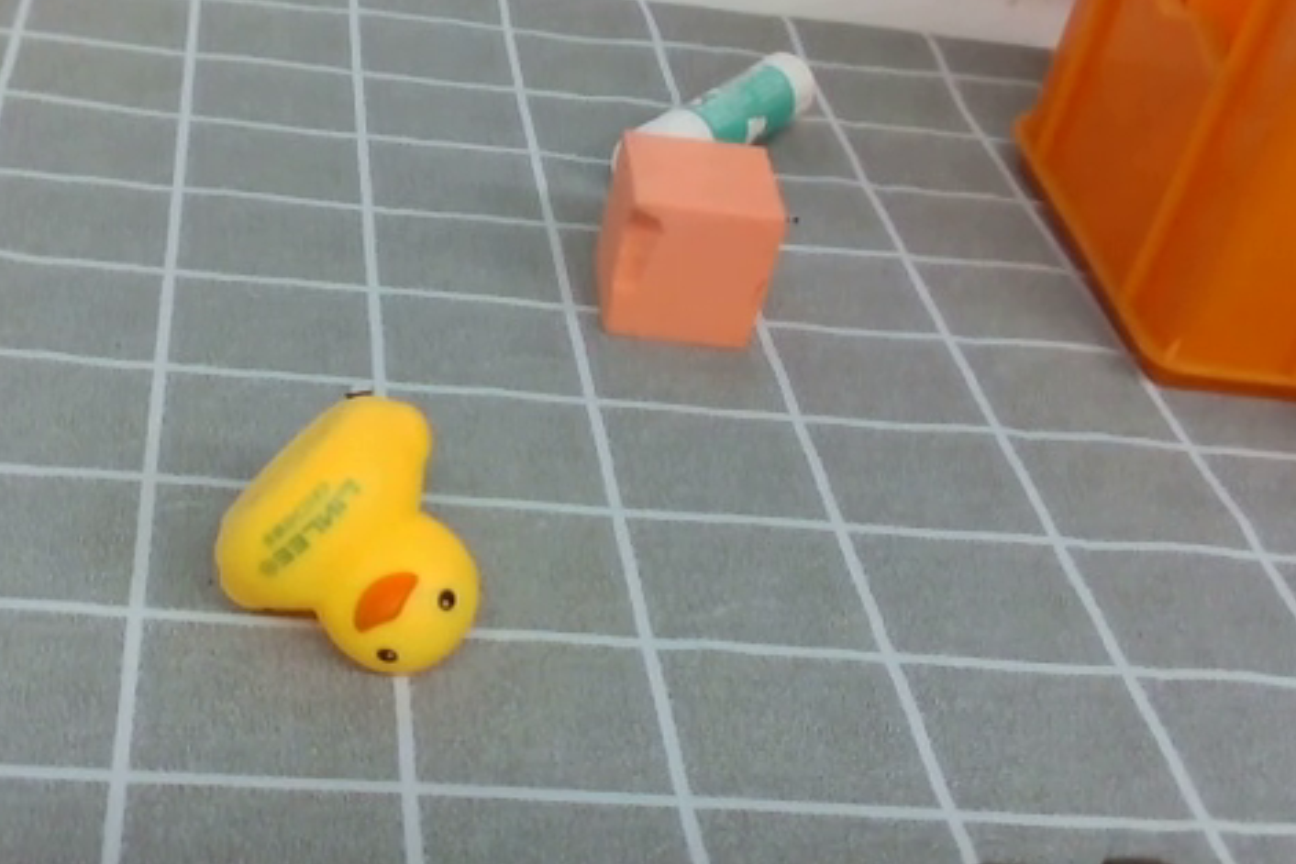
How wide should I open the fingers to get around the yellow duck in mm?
46 millimeters.

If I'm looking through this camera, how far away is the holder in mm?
404 millimeters.

